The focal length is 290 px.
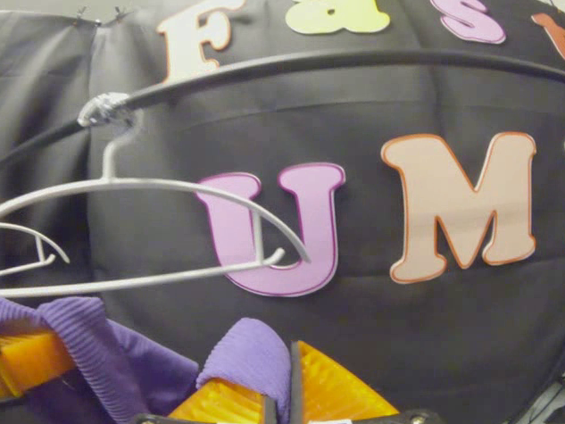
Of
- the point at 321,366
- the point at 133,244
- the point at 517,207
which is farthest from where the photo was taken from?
the point at 133,244

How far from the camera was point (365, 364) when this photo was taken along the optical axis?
51.8cm

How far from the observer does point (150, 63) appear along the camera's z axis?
653mm

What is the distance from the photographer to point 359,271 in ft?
1.766

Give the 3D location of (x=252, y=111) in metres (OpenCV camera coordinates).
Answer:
(-0.065, -0.248, 0.582)

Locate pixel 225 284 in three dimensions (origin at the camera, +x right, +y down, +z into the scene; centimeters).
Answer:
(-11.6, 16.6, 55.6)

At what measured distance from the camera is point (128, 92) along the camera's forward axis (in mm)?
655

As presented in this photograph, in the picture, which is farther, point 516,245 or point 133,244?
point 133,244

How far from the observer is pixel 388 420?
58 millimetres

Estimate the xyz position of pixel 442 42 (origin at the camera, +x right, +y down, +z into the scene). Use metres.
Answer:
(0.377, -0.463, 0.483)

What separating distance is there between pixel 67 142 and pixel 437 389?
3.818 feet

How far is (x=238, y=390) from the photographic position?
8.8 cm

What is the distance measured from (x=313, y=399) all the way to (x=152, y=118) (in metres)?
0.752

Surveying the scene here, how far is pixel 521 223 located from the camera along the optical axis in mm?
452

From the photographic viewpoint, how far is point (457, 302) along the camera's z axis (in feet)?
1.608

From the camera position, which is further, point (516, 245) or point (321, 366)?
point (516, 245)

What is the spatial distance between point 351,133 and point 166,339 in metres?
0.652

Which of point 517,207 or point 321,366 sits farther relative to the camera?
point 517,207

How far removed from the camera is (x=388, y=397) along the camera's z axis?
19.38 inches

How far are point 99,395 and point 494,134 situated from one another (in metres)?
0.726

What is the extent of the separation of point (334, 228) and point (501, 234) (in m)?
0.366

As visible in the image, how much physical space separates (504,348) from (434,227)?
0.405m

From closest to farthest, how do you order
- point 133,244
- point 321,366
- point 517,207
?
point 321,366
point 517,207
point 133,244
